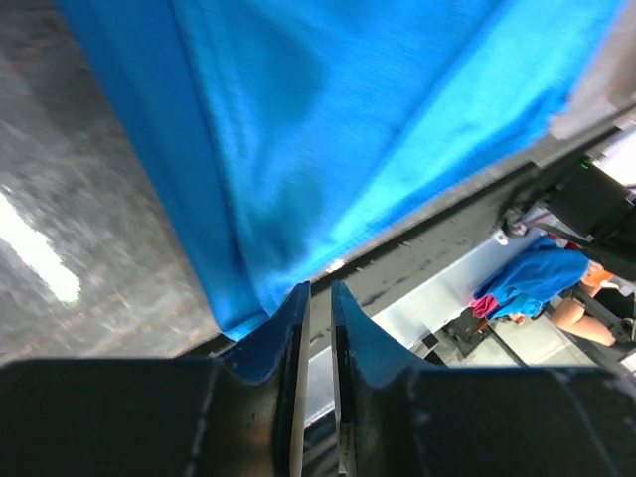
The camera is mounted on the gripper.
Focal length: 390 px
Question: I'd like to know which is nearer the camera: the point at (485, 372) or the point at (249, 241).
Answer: The point at (485, 372).

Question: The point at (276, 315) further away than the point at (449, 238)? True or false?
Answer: False.

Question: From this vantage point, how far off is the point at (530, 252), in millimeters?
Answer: 739 millimeters.

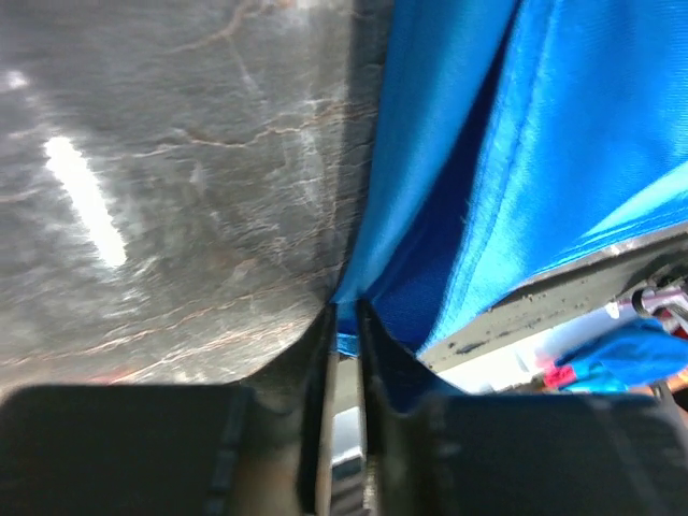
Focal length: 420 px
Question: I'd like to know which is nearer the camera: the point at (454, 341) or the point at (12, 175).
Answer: The point at (12, 175).

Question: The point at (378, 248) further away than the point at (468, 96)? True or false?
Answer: True.

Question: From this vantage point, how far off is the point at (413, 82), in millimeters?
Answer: 72 millimeters.

